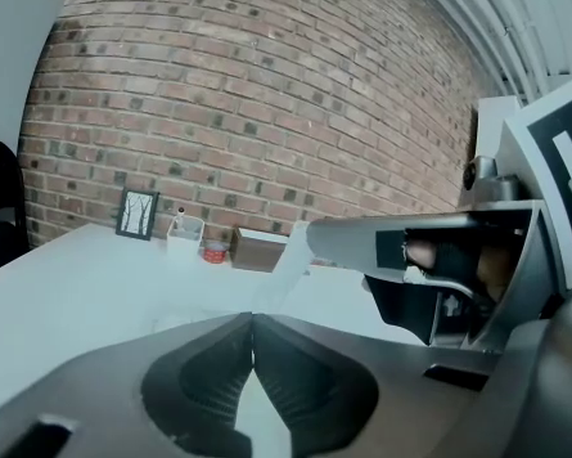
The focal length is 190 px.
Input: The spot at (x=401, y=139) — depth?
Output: 76.2 cm
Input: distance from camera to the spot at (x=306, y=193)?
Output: 67.3 cm
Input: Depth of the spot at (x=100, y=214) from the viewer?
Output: 44.5 cm
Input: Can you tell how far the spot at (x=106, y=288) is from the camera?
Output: 25.7 cm
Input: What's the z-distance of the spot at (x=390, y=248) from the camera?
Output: 9.3 cm
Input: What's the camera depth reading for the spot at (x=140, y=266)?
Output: 36.6 cm
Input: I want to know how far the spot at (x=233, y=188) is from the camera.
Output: 58.1 cm
